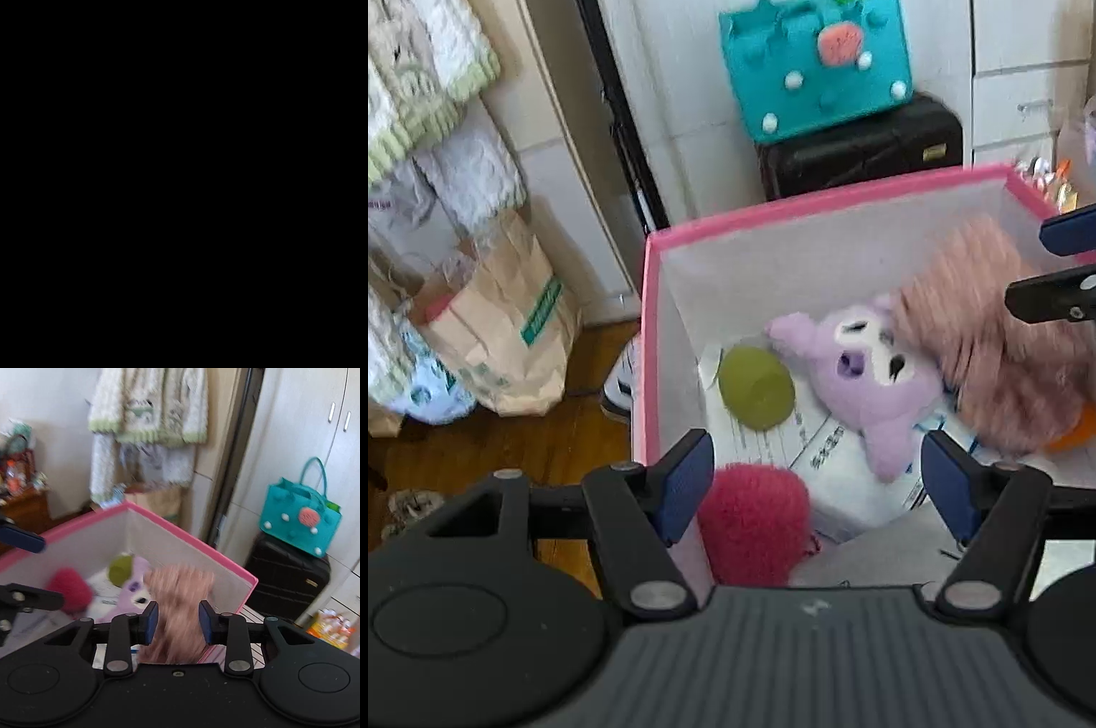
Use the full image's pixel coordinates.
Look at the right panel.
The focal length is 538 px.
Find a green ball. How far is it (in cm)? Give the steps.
Position in the image: (755, 387)
Edge pixels: (738, 344), (772, 429)
Apparent size = √((772 - 738)² + (429 - 344)²) = 92 px
Physical size ≈ 5.2 cm
Depth = focal length × physical size / apparent size = 538 × 5.2 / 92 = 30.4 cm
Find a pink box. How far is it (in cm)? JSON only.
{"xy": [810, 201], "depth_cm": 27.6}
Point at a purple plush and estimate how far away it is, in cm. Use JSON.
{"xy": [875, 377], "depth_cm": 26.4}
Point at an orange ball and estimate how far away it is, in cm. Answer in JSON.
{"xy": [1079, 434], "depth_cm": 24.0}
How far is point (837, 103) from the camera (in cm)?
83.9
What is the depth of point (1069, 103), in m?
1.150
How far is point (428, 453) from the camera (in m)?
1.096
